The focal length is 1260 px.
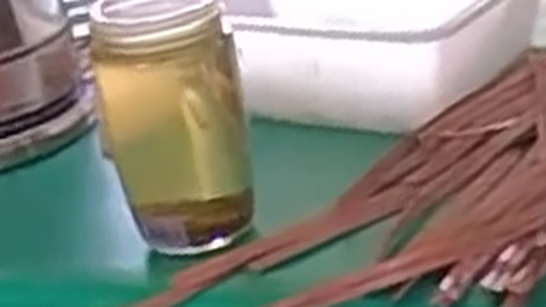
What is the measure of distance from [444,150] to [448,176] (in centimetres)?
3.1

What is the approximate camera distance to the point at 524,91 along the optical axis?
832 mm

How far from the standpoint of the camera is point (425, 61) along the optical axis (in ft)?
2.61

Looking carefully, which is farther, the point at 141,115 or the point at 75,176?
the point at 141,115

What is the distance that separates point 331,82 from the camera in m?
0.84

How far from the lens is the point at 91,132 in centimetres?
89.9

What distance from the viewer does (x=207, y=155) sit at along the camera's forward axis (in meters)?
0.95

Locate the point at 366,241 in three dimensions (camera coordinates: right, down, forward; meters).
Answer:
(0.051, 0.048, 0.690)

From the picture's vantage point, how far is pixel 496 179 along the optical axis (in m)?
0.73

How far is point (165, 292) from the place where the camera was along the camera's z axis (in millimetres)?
659

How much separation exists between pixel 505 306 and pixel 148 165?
412 mm

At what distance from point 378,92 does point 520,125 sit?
0.10m

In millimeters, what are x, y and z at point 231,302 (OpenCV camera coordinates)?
(-22, 79, 671)

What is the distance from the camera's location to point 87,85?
0.87 metres

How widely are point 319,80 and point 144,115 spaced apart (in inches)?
5.61

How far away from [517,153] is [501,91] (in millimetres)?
77

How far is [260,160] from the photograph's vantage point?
82.4 centimetres

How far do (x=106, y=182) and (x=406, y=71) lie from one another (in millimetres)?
203

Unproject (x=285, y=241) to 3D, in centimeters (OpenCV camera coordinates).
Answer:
(0.7, 4.9, 69.4)
